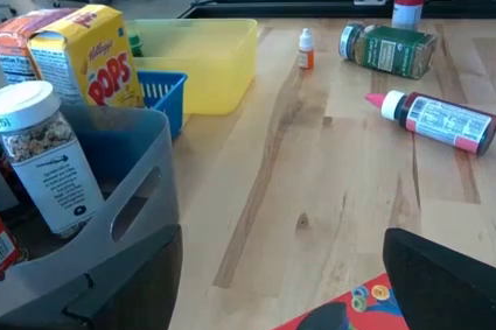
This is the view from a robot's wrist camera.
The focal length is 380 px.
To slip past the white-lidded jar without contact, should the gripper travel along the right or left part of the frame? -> Right
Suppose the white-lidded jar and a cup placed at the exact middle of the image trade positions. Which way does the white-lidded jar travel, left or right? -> Right
